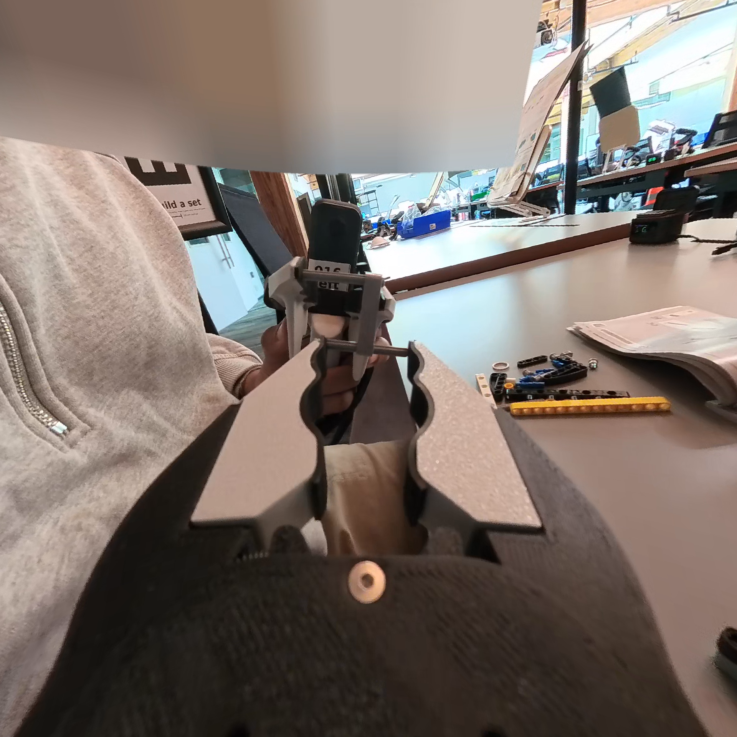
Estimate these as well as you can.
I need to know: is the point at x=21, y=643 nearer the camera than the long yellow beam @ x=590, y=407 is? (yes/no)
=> Yes.
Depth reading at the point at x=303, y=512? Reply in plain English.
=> Looks like 7.1 cm.
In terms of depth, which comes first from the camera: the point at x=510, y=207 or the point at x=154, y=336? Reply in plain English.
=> The point at x=154, y=336, it seems.
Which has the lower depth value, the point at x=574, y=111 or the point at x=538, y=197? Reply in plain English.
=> Pretty sure it's the point at x=574, y=111.
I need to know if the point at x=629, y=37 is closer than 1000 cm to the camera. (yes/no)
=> Yes.
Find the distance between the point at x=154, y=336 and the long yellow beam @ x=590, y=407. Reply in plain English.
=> Around 31.6 cm.
